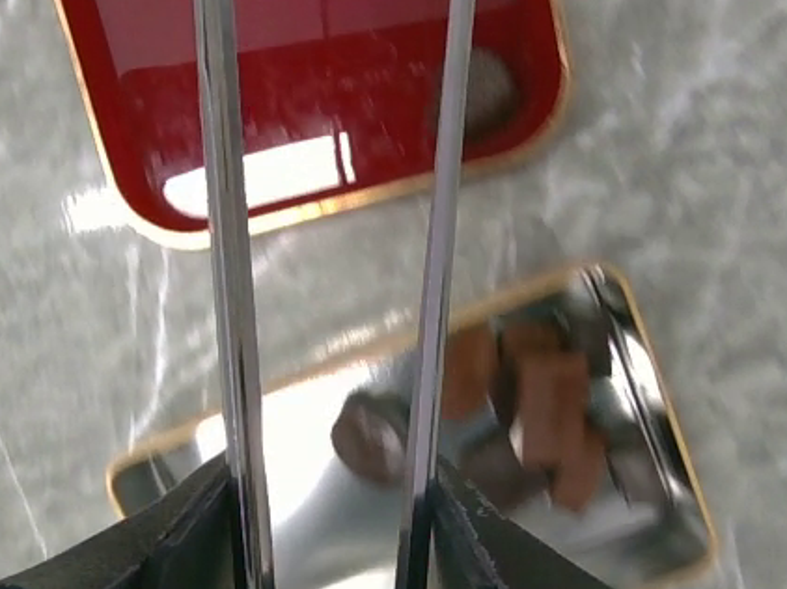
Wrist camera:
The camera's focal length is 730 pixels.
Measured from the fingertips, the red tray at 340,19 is 189 millimeters away.
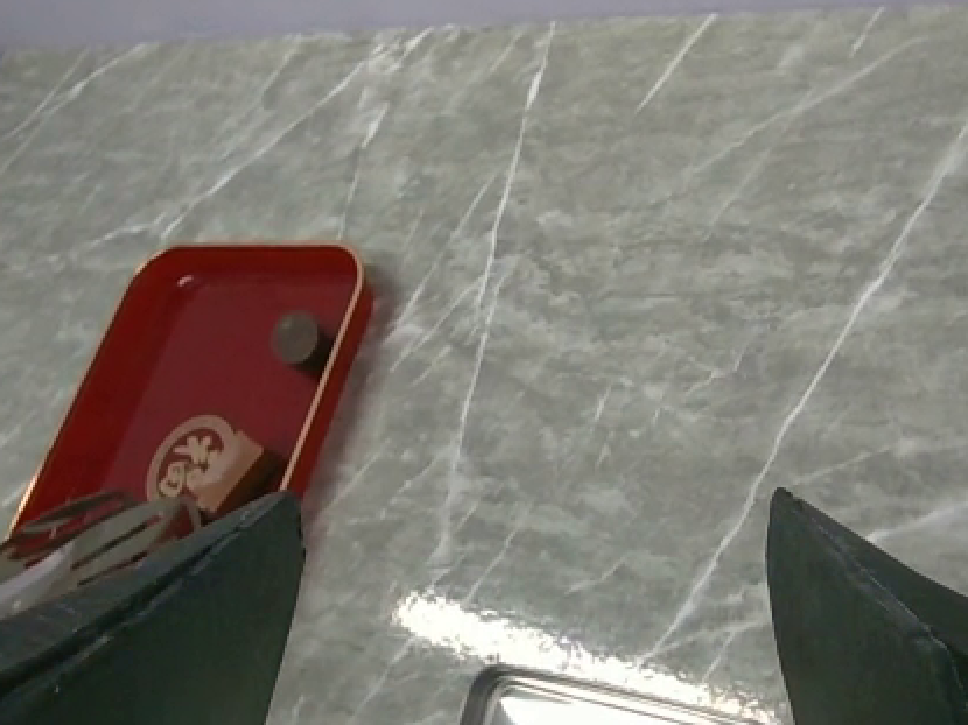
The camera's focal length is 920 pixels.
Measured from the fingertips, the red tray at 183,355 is 404 millimeters away.
